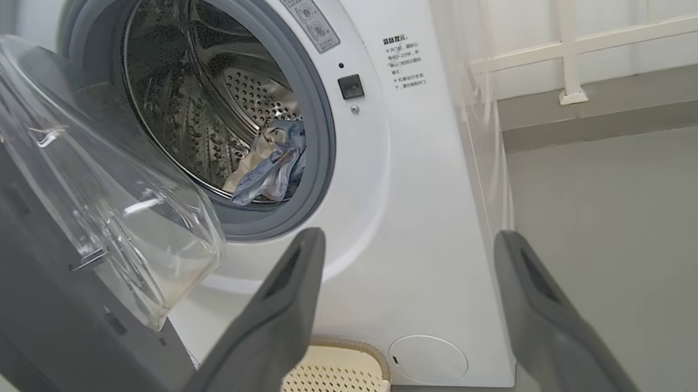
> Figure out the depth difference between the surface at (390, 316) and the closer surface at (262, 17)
5.3 inches
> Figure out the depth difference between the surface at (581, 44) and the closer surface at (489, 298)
20.2 inches
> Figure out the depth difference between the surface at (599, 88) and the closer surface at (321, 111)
25.7 inches
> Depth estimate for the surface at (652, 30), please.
35.8 inches
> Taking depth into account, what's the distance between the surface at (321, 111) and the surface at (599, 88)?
38.7 inches
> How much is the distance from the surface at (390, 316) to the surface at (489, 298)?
4.8 inches
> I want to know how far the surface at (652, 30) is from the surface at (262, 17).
38.6 inches
